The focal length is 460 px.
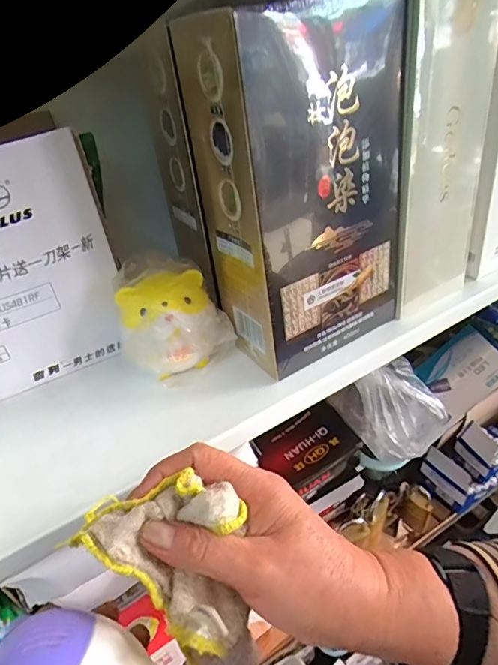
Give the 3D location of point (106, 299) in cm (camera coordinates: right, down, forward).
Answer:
(-12.1, -2.8, 38.8)

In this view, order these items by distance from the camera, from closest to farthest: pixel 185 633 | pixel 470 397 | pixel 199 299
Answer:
1. pixel 185 633
2. pixel 199 299
3. pixel 470 397

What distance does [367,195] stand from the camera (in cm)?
33.1

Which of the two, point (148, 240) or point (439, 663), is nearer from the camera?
point (439, 663)

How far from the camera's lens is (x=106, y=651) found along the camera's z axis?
0.216 m

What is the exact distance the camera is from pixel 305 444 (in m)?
0.616

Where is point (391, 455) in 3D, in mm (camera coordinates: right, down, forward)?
(173, 149, 571)

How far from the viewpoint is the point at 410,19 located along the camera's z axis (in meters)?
0.289

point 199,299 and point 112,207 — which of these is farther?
point 112,207

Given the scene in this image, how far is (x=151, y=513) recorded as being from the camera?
0.241 m

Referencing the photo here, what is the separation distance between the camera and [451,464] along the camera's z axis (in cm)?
62.5

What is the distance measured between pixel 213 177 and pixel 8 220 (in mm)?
147

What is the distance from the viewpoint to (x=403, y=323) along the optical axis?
41.8cm

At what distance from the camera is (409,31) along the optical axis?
29.3 centimetres

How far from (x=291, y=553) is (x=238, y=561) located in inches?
1.04

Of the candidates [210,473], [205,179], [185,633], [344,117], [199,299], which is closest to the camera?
[185,633]

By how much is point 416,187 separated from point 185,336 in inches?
9.70

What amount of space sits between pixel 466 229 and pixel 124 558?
1.238 feet

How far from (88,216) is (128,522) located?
0.753ft

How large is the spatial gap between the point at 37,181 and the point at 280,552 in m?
0.286

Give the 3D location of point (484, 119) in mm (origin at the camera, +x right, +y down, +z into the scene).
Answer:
(186, -169, 363)

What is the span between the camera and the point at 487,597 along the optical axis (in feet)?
0.843

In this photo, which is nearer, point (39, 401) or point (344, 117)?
point (344, 117)
